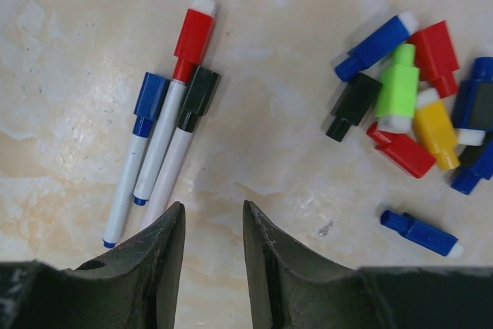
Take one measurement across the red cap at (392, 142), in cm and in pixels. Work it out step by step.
True size ≈ 3.5 cm
Opposite edges: (370, 127), (429, 169)
Size in pixels = sqrt((429 - 370)^2 + (169 - 127)^2) = 72 px
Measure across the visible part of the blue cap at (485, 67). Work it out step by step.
True size ≈ 1.0 cm
Opposite edges: (485, 57), (485, 79)
Size in pixels = 79 - 57 = 22 px
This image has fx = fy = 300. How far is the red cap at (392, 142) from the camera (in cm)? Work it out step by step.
Distance from the camera = focal length * true size / size in pixels = 300 * 3.5 / 72 = 14.6 cm
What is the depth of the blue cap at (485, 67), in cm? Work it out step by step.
Distance from the camera = focal length * true size / size in pixels = 300 * 1.0 / 22 = 13.6 cm
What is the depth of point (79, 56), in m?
0.162
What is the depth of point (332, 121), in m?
0.155
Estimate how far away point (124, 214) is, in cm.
17.4
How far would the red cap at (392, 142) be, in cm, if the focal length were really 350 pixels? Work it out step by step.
Distance from the camera = focal length * true size / size in pixels = 350 * 3.5 / 72 = 17.0 cm
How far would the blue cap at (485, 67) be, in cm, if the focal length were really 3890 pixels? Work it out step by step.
Distance from the camera = focal length * true size / size in pixels = 3890 * 1.0 / 22 = 176.8 cm
